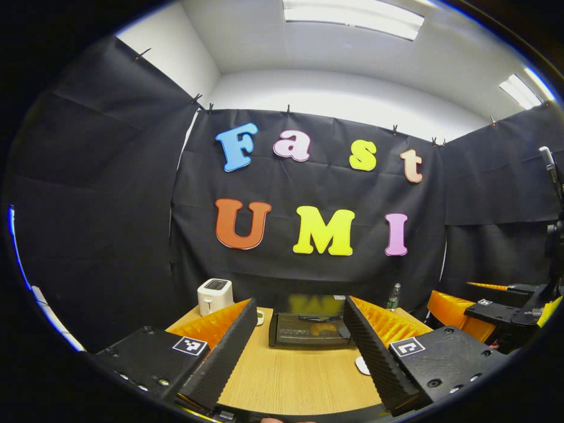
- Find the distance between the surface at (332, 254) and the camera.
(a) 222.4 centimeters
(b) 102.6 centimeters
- b
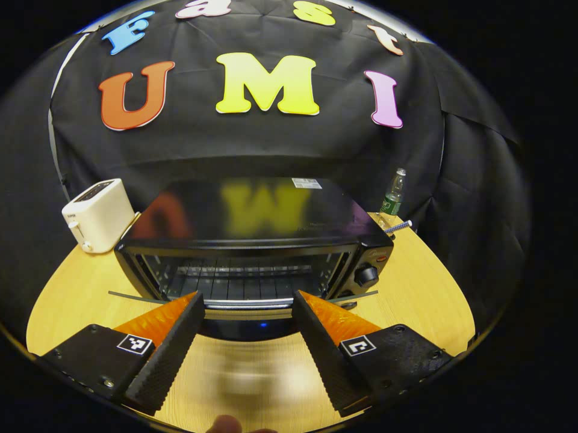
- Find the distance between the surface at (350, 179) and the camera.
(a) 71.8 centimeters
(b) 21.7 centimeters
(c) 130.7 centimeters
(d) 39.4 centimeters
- a
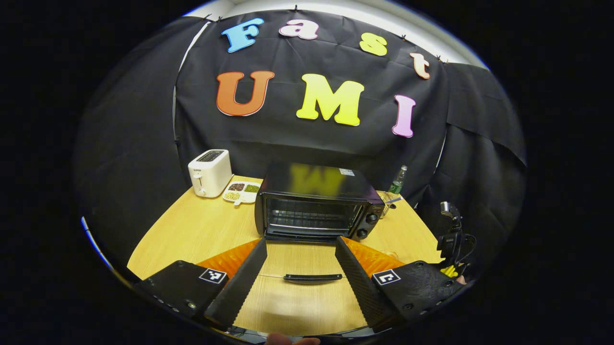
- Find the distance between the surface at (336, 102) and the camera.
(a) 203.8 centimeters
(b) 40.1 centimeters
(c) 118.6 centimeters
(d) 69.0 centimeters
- d
